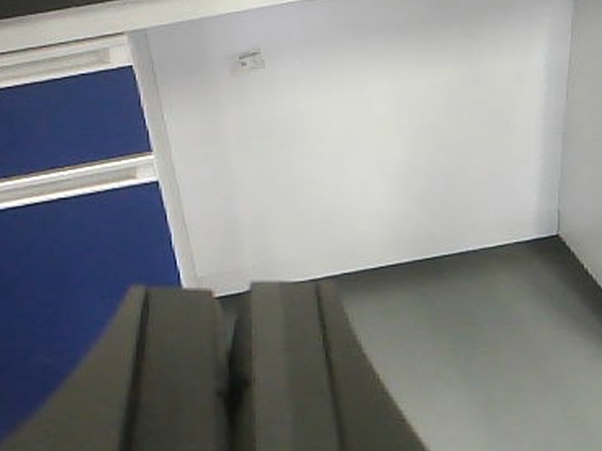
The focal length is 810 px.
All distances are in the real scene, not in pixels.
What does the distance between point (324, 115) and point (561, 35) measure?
1.288ft

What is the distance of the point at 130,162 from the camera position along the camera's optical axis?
88.4 cm

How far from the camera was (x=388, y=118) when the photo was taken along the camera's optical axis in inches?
52.39

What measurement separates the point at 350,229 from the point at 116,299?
0.56 m

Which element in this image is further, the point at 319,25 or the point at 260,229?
the point at 260,229

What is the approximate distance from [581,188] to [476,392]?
0.39 m

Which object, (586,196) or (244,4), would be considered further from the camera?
(586,196)

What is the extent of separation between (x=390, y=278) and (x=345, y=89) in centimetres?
38.4

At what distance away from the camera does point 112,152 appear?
0.87 m

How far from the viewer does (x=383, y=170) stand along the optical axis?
138.7cm

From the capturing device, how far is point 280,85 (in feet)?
4.13

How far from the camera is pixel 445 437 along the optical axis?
121.8cm

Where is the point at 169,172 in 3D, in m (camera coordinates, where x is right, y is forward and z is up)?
(-0.181, 1.109, 0.072)

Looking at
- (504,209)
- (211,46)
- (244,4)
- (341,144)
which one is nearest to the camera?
(244,4)

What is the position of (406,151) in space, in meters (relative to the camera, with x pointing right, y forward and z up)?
(0.178, 1.373, 0.125)

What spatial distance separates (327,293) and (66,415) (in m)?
0.04

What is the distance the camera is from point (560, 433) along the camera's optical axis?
120.8 cm

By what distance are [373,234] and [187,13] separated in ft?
2.45

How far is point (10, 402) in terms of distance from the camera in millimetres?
1040

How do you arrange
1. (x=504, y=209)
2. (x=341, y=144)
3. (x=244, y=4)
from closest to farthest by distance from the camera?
(x=244, y=4) < (x=341, y=144) < (x=504, y=209)

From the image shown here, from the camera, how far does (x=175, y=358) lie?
0.10 m

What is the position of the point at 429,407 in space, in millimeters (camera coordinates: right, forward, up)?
(189, 1262, -268)
